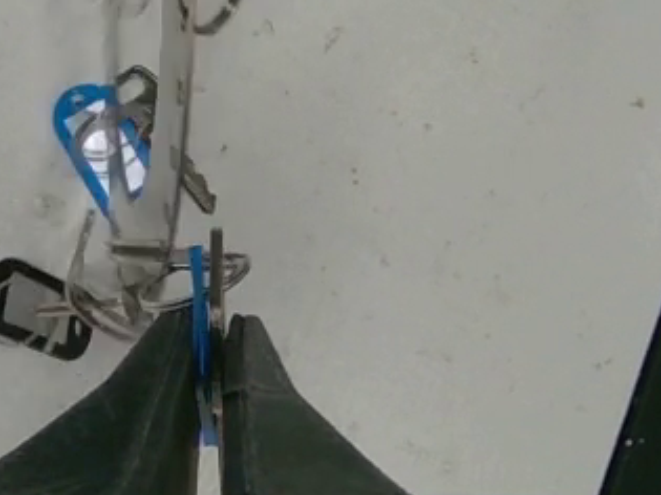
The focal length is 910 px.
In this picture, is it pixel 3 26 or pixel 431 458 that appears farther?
pixel 431 458

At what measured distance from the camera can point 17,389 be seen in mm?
265

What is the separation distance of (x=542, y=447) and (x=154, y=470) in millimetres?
264

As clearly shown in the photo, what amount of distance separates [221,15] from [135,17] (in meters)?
0.029

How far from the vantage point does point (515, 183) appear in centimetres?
33.4

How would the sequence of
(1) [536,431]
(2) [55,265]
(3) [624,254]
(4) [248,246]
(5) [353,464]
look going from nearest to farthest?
(5) [353,464]
(2) [55,265]
(4) [248,246]
(1) [536,431]
(3) [624,254]

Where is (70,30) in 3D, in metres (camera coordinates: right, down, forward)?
(-0.084, -0.069, 0.283)

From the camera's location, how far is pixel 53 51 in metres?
0.280

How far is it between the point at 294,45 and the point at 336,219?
61 millimetres

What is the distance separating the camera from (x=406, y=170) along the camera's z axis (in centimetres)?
31.9

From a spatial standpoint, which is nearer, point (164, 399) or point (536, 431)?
point (164, 399)

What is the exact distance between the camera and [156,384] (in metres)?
0.106

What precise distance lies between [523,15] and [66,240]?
188 mm

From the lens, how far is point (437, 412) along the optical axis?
0.314m

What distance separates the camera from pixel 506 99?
1.106ft

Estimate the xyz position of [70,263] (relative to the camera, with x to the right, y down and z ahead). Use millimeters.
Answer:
(-81, 5, 275)

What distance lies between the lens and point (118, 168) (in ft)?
0.930

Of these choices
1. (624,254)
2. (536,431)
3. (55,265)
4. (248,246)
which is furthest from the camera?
(624,254)

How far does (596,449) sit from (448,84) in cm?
14.0

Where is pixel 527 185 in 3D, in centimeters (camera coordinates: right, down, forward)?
(7.0, -2.3, 33.6)

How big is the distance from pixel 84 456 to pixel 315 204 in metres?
0.225

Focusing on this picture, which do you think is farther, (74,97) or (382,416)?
(382,416)

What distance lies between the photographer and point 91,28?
0.285m
